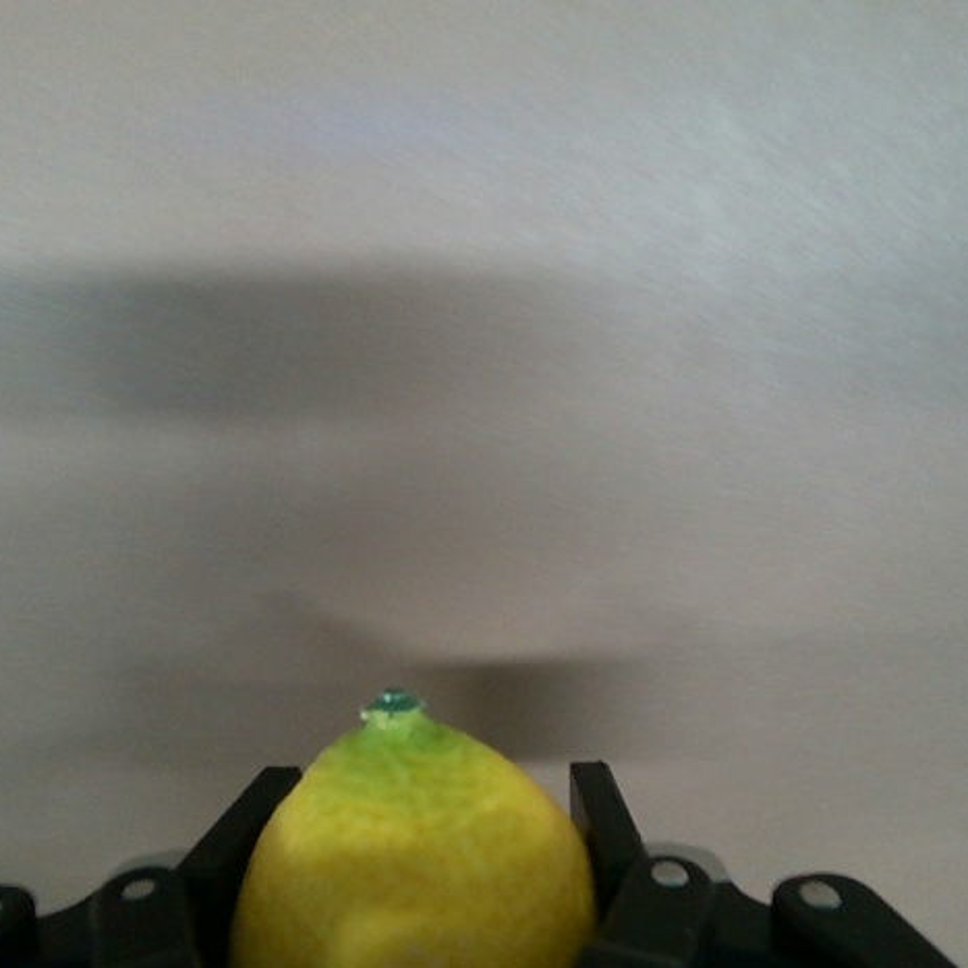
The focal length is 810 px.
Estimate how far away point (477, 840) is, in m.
0.113
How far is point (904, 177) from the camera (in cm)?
16.3
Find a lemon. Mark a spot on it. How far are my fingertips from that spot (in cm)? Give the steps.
Where the fingertips would meet: pixel (435, 792), depth: about 16.4 cm
Lemon: pixel (415, 869), depth: about 10.9 cm
Ahead = object depth - fingertip depth = 10.9 - 16.4 = -5.5 cm
Right of the fingertips: about 0.1 cm
Down from the fingertips: about -0.9 cm
Straight-line distance = sqrt(ahead^2 + right^2 + down^2) = sqrt((-5.5)^2 + 0.1^2 + (-0.9)^2) = 5.6 cm
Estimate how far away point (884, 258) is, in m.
0.167
